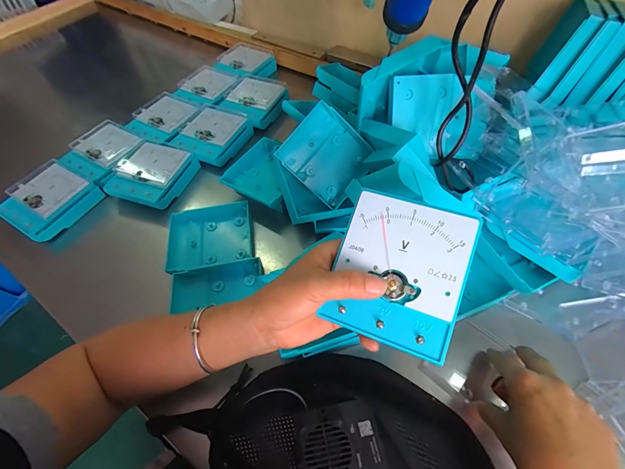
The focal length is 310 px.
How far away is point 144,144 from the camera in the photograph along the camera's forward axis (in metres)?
0.52

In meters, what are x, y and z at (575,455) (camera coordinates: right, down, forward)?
(0.180, 0.151, 0.209)

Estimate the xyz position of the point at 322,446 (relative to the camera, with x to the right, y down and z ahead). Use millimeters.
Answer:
(8, 173, 251)

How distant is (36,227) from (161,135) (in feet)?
0.78

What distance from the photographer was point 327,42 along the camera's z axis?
25.73 inches

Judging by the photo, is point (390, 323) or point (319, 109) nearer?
point (390, 323)

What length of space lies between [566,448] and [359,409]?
5.83 inches

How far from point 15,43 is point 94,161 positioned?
700 mm

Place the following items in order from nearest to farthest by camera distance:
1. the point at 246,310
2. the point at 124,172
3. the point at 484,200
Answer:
1. the point at 246,310
2. the point at 484,200
3. the point at 124,172

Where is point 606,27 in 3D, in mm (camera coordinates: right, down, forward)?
(322, -227, 336)

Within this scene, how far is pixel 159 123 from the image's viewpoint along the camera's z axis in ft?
1.84

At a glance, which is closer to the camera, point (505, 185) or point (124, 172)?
point (505, 185)

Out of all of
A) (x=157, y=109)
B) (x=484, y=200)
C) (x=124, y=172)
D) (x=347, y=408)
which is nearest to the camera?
(x=347, y=408)

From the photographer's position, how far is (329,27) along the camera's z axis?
2.091ft

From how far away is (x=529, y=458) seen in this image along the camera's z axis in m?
0.23

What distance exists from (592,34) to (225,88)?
56.1 centimetres

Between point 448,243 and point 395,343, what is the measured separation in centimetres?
8.6

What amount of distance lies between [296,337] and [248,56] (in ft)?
2.18

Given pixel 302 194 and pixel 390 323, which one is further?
pixel 302 194

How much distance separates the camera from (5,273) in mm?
1096

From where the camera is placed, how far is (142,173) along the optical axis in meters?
0.48

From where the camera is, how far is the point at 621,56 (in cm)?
34.2

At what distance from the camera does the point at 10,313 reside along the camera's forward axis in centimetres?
116.1
